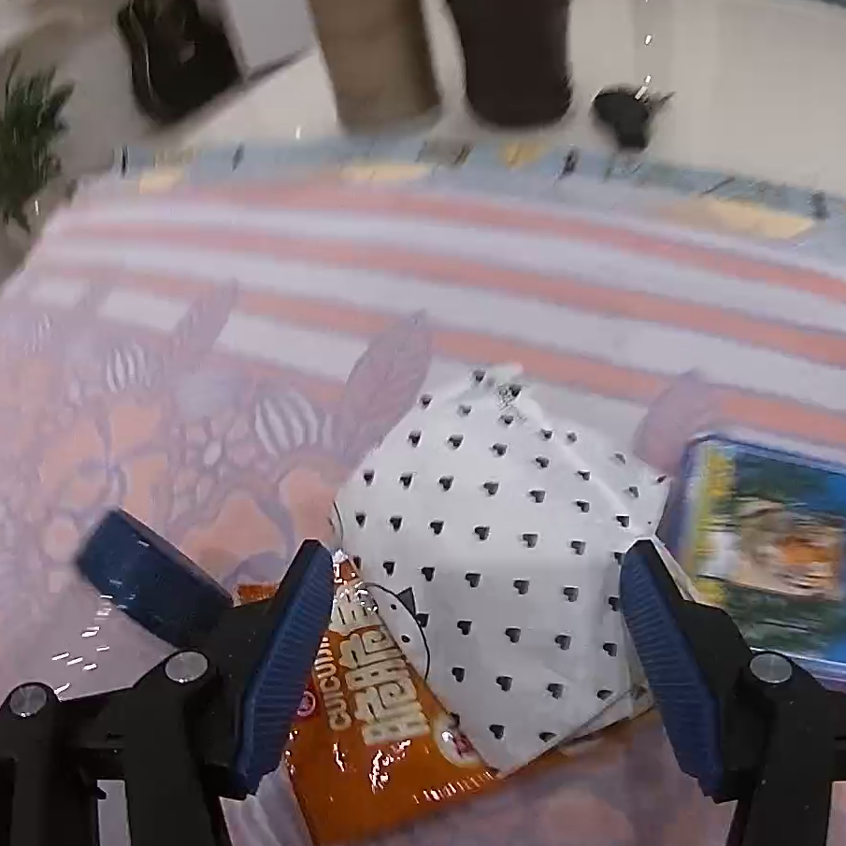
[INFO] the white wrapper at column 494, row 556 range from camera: 131 millimeters
